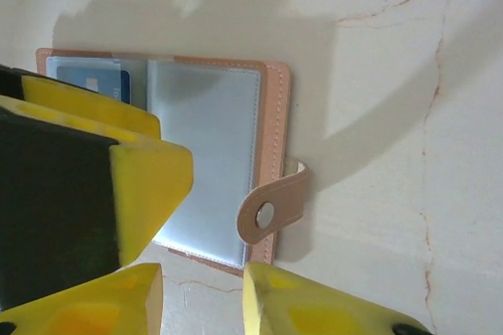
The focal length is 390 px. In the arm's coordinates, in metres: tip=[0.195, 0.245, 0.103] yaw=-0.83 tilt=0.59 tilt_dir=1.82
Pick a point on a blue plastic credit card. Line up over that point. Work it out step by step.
Blue plastic credit card: pixel (108, 83)
Going straight down, the gripper lands at: (301, 190)
Gap right in the picture ~ -0.104 m
Gap up in the picture ~ 0.041 m
Picture right, in the arm's axes = (cos(yaw), sin(yaw)) = (cos(-0.83), sin(-0.83)) = (0.675, -0.738)
Picture up, in the arm's axes = (-sin(yaw), cos(yaw)) = (0.738, 0.675)
Move = gap right * picture right + gap up * picture up = -0.104 * (0.675, -0.738) + 0.041 * (0.738, 0.675) = (-0.040, 0.104) m
Target = tip + move = (0.195, 0.245) + (-0.040, 0.104) = (0.155, 0.349) m
Distance to move = sqrt((-0.040)**2 + 0.104**2) = 0.111 m
Already lined up (within 0.02 m)? 0.111 >= 0.02, so no
